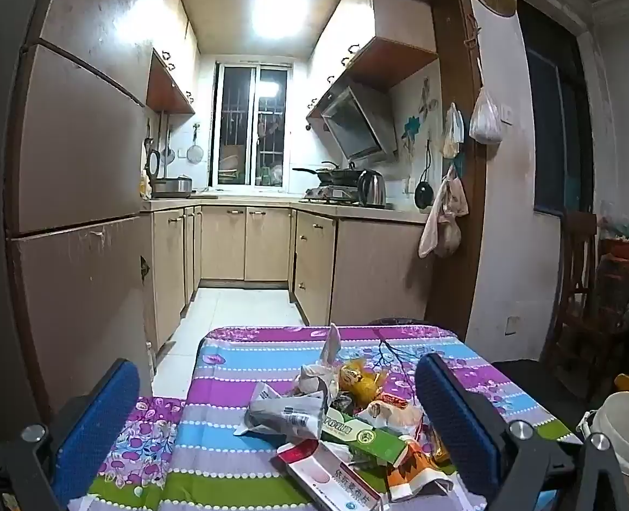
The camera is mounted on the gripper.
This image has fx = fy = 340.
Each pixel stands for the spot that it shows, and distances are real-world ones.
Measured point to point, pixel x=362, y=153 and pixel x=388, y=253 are 1.17 m apart.
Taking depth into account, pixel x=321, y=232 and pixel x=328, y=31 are 1.78 m apart.
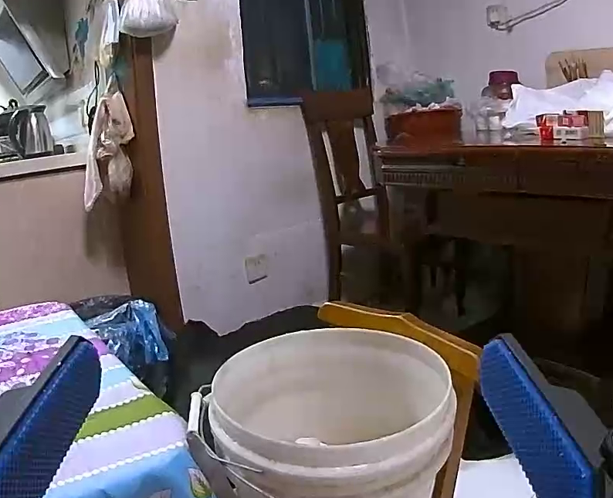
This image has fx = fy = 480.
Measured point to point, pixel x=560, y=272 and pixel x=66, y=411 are 1.23 m apart.
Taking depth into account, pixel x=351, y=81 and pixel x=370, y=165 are 0.48 m apart.
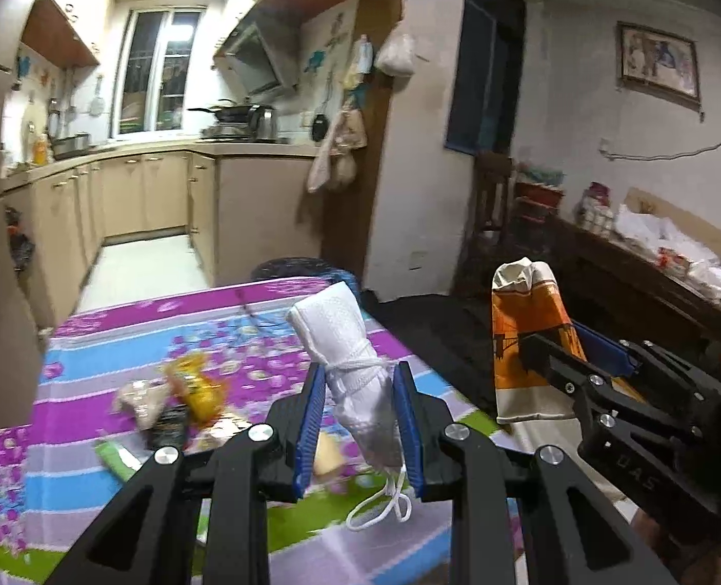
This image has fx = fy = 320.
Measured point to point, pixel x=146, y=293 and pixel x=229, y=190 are 0.88 m apart.
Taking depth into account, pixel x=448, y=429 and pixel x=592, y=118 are 2.29 m apart.
